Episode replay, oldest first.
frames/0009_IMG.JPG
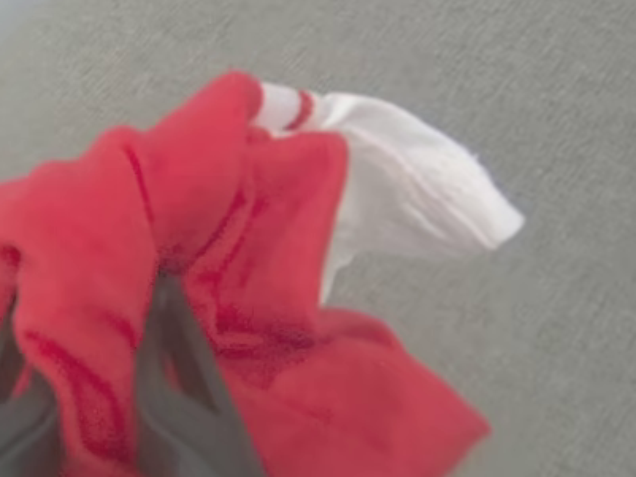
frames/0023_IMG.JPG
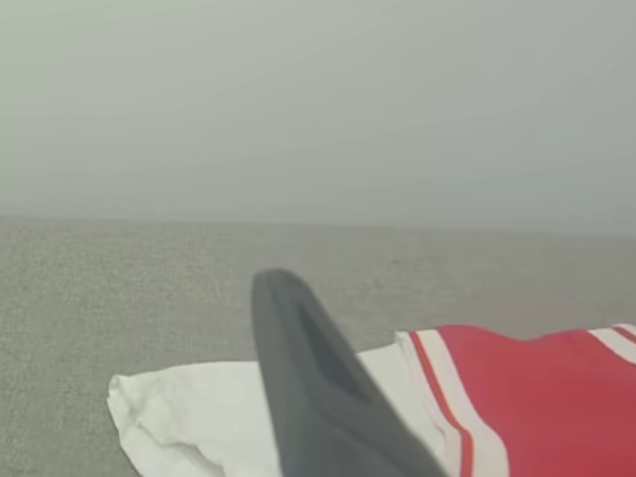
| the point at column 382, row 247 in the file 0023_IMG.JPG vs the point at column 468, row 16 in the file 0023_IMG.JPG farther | The point at column 468, row 16 in the file 0023_IMG.JPG. |
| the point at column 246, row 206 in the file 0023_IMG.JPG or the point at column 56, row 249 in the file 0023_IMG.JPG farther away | The point at column 246, row 206 in the file 0023_IMG.JPG. |
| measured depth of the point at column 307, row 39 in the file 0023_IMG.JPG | 59 centimetres. |
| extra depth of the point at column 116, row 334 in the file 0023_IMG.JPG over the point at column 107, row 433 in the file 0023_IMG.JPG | 6 centimetres. |
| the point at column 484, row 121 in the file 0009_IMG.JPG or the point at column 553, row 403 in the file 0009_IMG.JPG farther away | The point at column 484, row 121 in the file 0009_IMG.JPG. |
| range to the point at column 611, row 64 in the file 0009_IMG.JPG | 35 centimetres. |
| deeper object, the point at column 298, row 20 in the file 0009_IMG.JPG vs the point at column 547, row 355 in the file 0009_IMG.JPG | The point at column 298, row 20 in the file 0009_IMG.JPG. |
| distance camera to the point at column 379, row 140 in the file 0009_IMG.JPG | 14 centimetres. |
